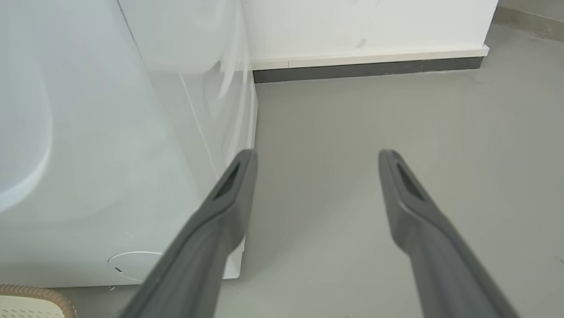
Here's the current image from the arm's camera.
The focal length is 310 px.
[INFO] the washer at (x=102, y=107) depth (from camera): 254 millimetres.
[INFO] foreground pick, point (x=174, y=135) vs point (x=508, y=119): Point (x=174, y=135).
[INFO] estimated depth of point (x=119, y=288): 536 millimetres.
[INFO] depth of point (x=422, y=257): 75 millimetres.
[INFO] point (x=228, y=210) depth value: 88 millimetres.
